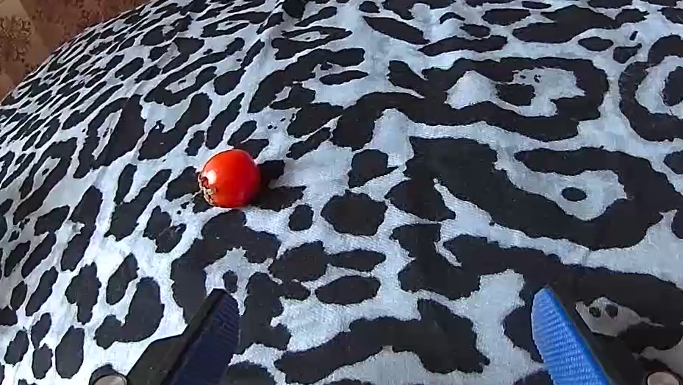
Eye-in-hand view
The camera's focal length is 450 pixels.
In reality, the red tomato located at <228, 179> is 28 millimeters wide.
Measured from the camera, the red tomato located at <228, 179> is 192 millimeters away.
